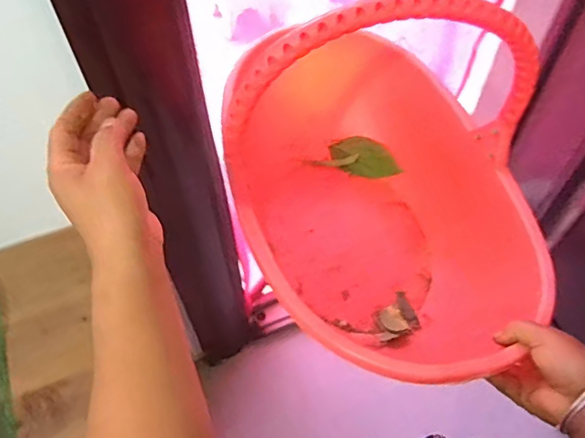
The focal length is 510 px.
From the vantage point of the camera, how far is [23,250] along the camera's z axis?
2.566ft

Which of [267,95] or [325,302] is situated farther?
[267,95]

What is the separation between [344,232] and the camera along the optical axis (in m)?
0.73

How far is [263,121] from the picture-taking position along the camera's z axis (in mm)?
789

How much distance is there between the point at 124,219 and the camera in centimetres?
35.4

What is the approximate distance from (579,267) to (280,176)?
0.66m

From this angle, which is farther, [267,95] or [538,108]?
[538,108]

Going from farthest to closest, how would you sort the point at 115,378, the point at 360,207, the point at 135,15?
1. the point at 360,207
2. the point at 135,15
3. the point at 115,378

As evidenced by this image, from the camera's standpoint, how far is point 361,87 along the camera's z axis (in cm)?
77.4

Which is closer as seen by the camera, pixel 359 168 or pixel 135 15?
pixel 135 15

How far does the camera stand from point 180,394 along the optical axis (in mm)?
357

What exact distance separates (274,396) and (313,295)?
80.3cm

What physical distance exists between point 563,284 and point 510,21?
0.76 metres

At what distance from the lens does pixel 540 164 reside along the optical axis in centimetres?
107.6

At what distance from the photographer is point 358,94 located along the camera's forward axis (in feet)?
2.55

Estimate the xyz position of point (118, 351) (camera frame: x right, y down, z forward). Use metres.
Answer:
(-0.117, 0.089, 0.344)

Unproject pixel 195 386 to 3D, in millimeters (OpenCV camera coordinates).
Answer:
(-71, 123, 376)

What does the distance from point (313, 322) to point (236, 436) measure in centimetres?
98.4

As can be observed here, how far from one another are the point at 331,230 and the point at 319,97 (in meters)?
0.21

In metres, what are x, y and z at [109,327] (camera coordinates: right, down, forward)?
(-0.123, 0.073, 0.345)

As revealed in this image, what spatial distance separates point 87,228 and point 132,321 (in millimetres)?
71

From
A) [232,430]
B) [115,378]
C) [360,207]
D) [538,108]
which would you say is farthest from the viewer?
[232,430]

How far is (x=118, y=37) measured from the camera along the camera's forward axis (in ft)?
1.88
